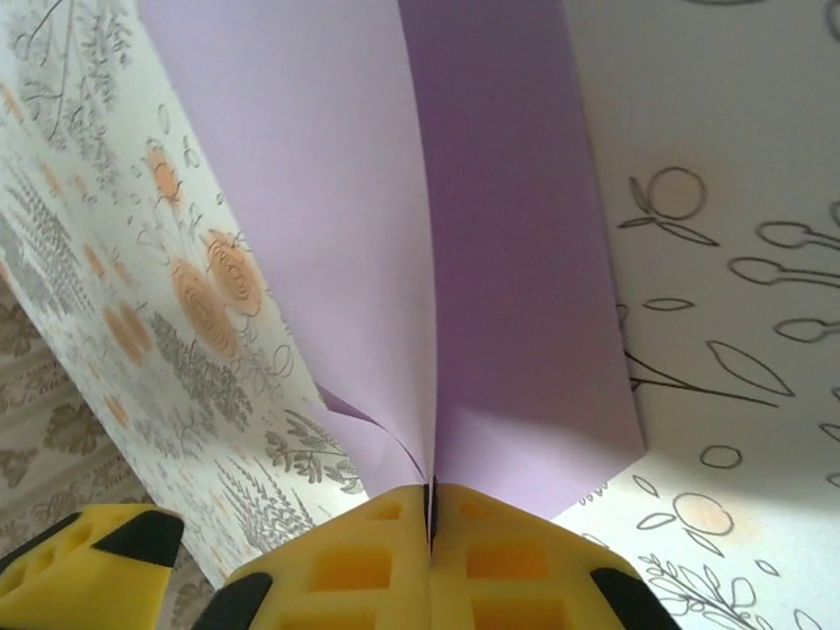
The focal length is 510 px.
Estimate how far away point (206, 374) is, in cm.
22.9
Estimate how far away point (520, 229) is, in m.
0.08
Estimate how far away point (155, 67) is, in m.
0.13
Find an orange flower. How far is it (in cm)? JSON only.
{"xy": [202, 307], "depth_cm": 19.2}
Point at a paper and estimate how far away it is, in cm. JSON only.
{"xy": [512, 364], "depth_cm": 9.5}
